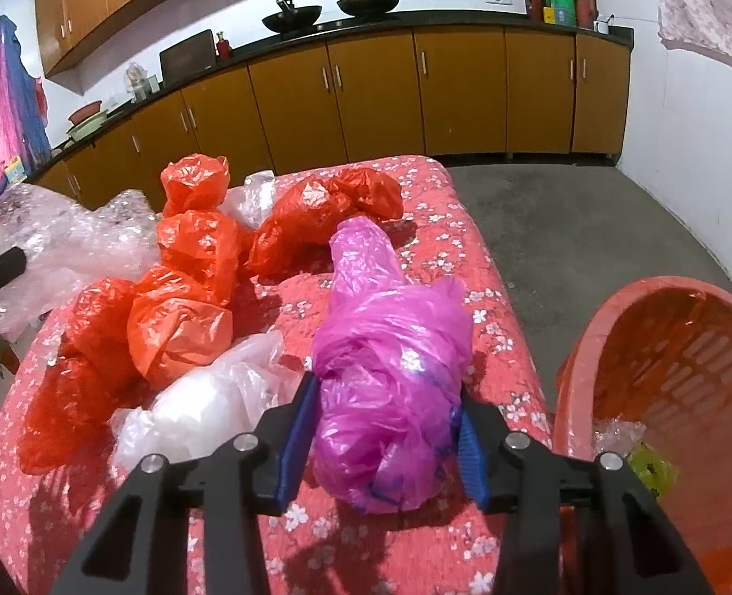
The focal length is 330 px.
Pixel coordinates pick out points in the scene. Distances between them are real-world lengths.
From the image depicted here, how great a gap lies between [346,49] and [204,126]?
77.8 centimetres

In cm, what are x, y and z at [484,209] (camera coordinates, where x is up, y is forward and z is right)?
(34.1, 118.1, 45.4)

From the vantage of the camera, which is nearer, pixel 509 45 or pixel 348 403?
pixel 348 403

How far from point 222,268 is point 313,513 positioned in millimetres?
137

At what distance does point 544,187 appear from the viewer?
1252mm

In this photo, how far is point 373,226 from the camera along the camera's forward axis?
161 mm

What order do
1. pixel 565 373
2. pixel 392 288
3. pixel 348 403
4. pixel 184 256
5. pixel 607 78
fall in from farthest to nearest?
1. pixel 607 78
2. pixel 184 256
3. pixel 565 373
4. pixel 392 288
5. pixel 348 403

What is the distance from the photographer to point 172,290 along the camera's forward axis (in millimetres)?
155

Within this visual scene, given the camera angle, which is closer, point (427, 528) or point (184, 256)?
point (427, 528)

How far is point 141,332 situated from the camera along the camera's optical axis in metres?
0.147

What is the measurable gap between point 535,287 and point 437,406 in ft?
2.931

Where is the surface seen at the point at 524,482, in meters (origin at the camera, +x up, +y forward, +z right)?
(-0.043, 0.060, 0.036)

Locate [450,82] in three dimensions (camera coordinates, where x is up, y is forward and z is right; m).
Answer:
(0.952, 1.192, 0.359)

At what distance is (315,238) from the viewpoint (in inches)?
8.75

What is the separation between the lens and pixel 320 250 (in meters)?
0.257

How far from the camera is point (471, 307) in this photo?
186 mm

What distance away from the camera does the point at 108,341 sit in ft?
0.496

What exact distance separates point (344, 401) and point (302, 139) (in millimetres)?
1557

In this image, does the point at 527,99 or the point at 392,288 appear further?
the point at 527,99

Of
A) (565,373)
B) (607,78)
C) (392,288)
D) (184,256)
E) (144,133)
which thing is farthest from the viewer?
(144,133)

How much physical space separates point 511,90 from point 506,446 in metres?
1.606

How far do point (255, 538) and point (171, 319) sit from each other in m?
0.126

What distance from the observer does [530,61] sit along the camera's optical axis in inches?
41.52
